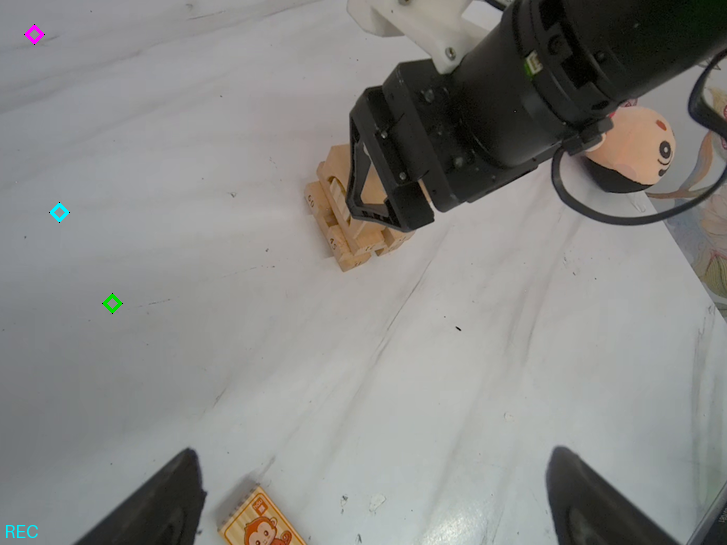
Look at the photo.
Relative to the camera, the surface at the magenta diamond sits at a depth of twenty-eight centimetres.
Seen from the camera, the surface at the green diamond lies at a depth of twenty-four centimetres.
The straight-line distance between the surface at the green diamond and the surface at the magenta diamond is twenty-two centimetres.
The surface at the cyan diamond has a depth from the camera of twenty-four centimetres.
